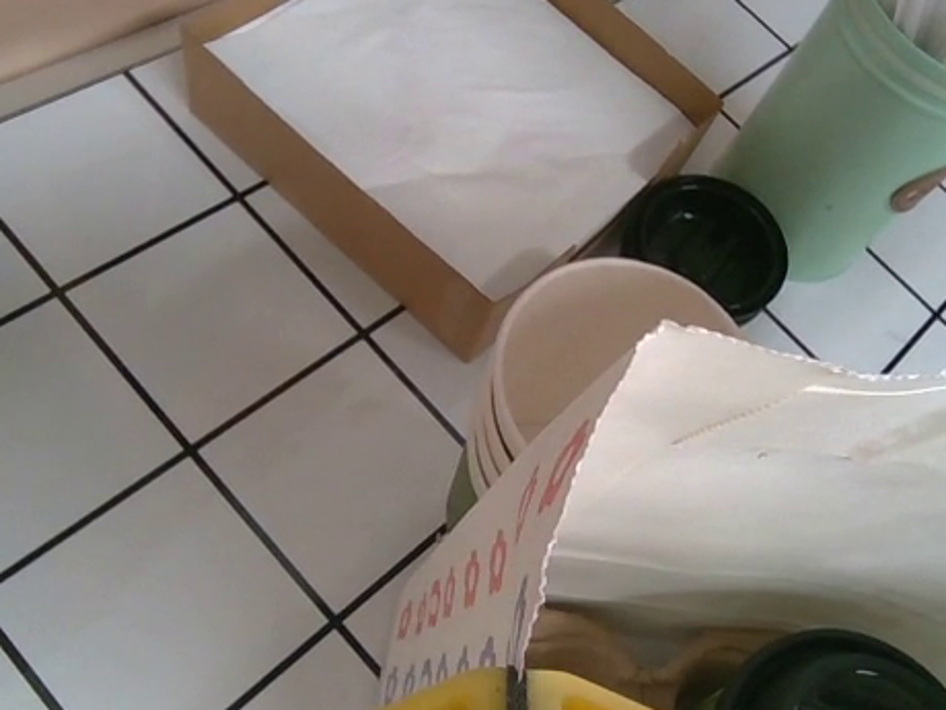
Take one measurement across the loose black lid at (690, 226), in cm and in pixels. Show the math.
Actual span: about 9.4 cm
Endpoints: (636, 195), (784, 280)
Span in pixels = sqrt((784 - 636)^2 + (280 - 195)^2) = 171 px
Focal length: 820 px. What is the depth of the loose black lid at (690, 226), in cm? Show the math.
Depth = focal length * actual span / span in pixels = 820 * 9.4 / 171 = 45.1 cm
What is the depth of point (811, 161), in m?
0.424
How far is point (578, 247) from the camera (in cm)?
41.8
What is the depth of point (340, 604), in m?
0.350
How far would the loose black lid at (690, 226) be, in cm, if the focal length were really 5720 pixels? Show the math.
Depth = focal length * actual span / span in pixels = 5720 * 9.4 / 171 = 314.4 cm
